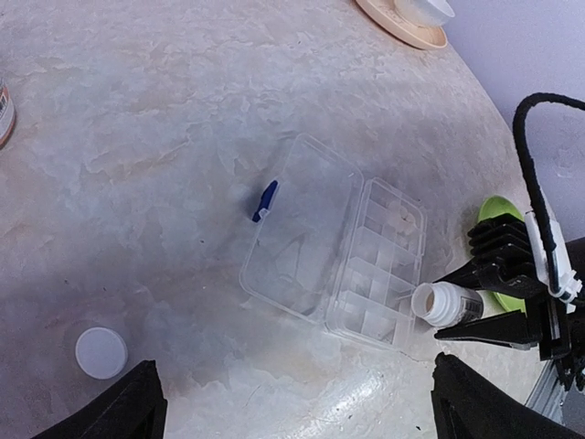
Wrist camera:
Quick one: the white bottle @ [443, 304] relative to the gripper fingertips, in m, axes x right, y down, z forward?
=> (0.101, 0.006, 0.105)
